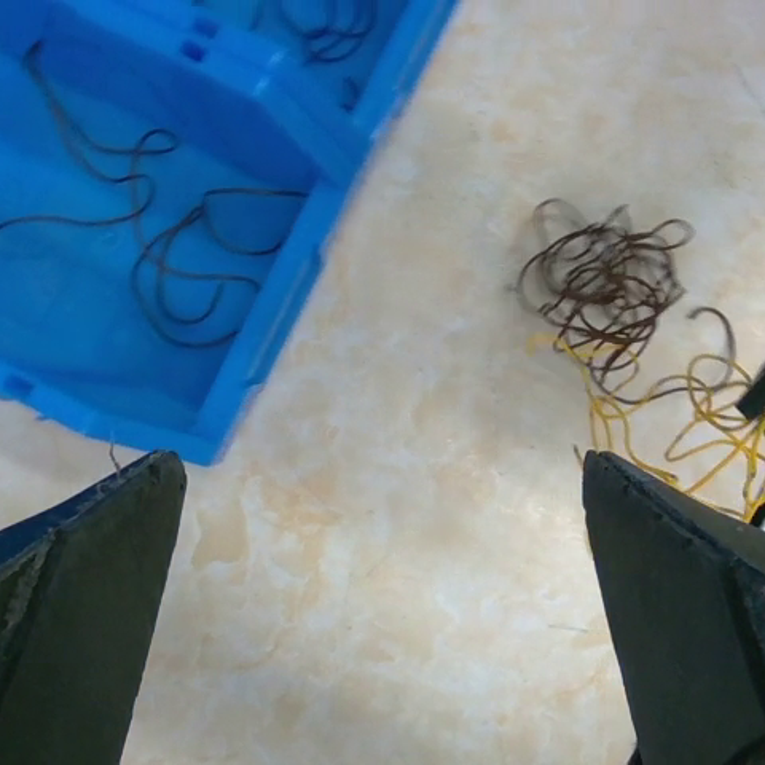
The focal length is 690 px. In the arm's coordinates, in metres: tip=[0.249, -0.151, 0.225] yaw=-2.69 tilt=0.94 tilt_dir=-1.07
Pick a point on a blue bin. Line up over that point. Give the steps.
Blue bin: pixel (29, 174)
Going straight down, the gripper lands at: (410, 448)
Gap right in the image ≈ -0.204 m
Gap up in the image ≈ 0.146 m
Image right, in the arm's axes = (cos(yaw), sin(yaw)) = (cos(-2.69), sin(-2.69)) = (-0.900, -0.436)
Image up, in the arm's axes = (-sin(yaw), cos(yaw)) = (0.436, -0.900)
Move = gap right × image right + gap up × image up = -0.204 × (-0.900, -0.436) + 0.146 × (0.436, -0.900) = (0.247, -0.042) m
Target = tip + move = (0.249, -0.151) + (0.247, -0.042) = (0.496, -0.193) m
Length of the move = √(0.247² + (-0.042)²) = 0.251 m
Lined up to begin with (within 0.02 m)? 0.251 ≥ 0.02, so no
